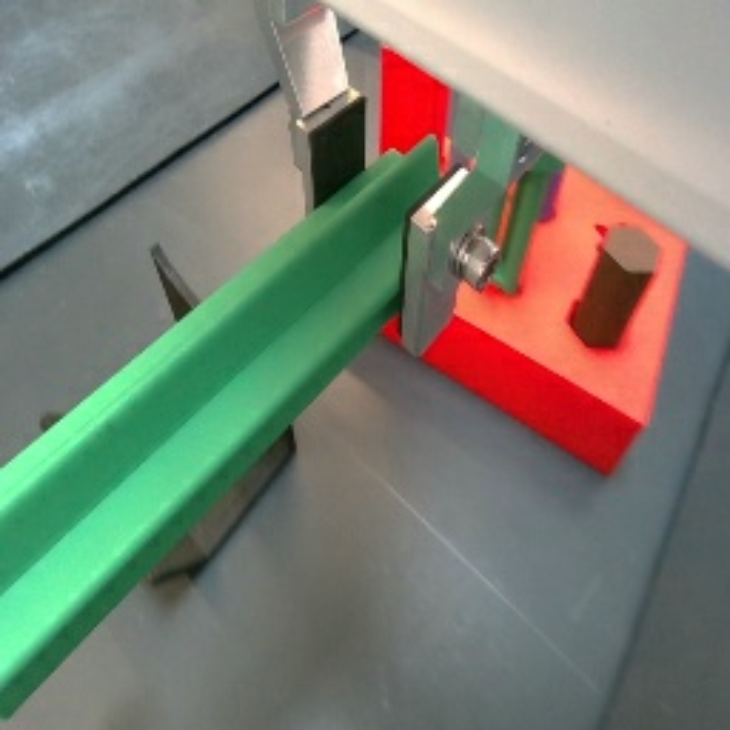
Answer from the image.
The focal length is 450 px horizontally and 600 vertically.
(1) Does the surface at (420,178) appear deeper in the image than the surface at (594,662)? True or false?
Solution: false
(2) Measure the straight-line distance from the surface at (546,497) to the surface at (355,343). Reply in plain English.
Solution: The real-world distance between the surface at (546,497) and the surface at (355,343) is approximately 20 centimetres.
(3) Is the surface at (355,343) further away from the camera than the surface at (172,297)? True or false?
Solution: false
(4) Camera distance of the surface at (546,497)? Reply in plain English.
Solution: In camera coordinates, the surface at (546,497) has a depth of 29 centimetres.
